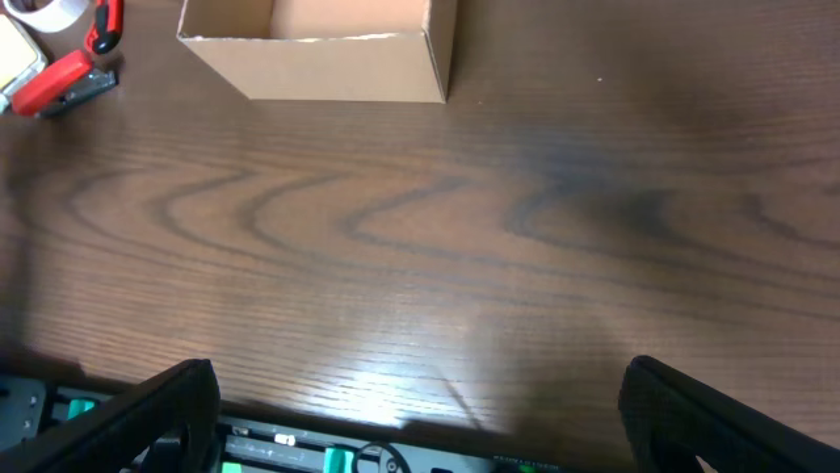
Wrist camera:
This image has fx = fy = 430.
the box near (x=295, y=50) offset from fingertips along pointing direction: 26.2cm.
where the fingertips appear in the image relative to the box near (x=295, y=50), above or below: Below.
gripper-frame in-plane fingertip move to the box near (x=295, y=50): 8.9cm left; 6.5cm up.
